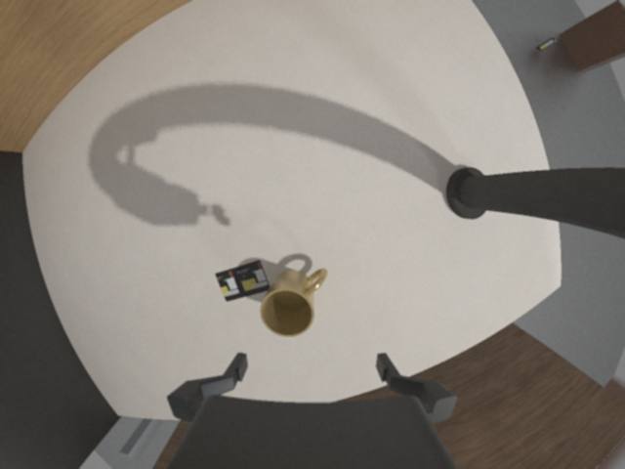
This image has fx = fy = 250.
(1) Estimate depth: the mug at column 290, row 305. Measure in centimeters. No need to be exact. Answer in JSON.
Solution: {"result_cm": 40}
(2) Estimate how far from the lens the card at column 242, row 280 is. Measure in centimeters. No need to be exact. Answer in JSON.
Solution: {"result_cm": 39}
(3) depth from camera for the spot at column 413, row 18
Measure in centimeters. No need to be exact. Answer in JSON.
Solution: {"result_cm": 33}
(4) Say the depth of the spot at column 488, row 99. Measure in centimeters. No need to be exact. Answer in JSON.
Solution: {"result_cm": 35}
